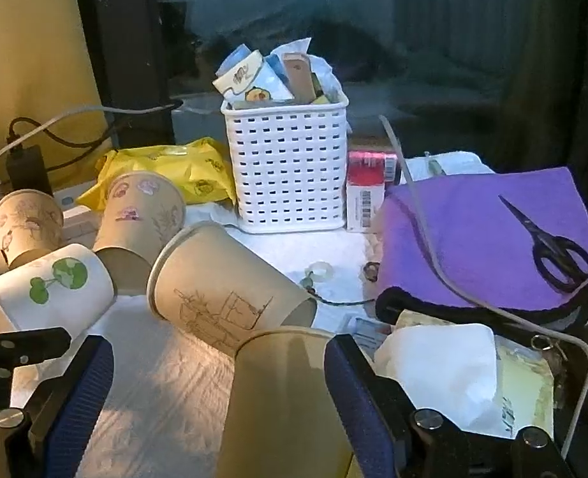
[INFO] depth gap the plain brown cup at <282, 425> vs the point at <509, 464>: 7.1 cm
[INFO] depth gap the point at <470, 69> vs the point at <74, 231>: 24.5 cm
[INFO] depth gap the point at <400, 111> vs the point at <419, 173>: 12.7 cm
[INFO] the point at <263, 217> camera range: 33.8 cm
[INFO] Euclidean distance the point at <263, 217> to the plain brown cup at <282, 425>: 22.0 cm
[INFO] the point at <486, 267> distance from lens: 25.7 cm
